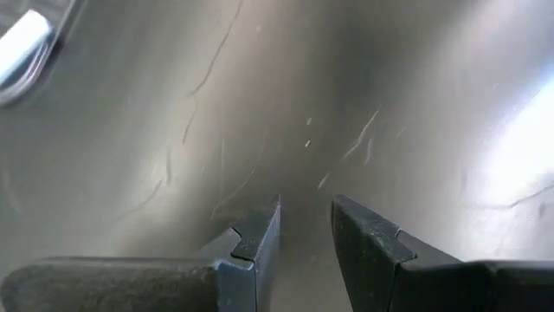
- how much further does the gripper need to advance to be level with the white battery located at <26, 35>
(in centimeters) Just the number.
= 4.7
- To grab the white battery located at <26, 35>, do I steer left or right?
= left
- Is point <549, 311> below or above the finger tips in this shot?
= below
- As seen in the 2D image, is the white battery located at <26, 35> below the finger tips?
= no
